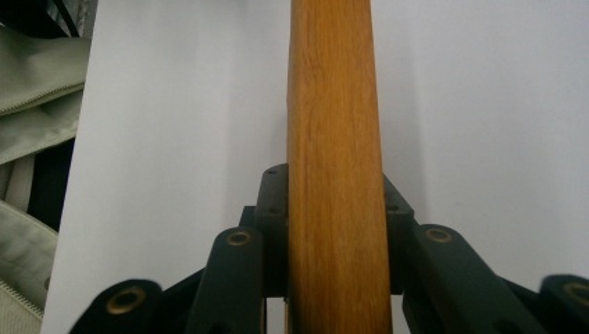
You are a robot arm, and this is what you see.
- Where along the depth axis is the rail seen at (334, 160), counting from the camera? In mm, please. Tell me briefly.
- 75 millimeters.
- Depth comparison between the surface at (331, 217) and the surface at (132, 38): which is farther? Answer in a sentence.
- That would be the surface at (132, 38).
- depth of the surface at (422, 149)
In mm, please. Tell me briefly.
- Maybe 194 millimeters.
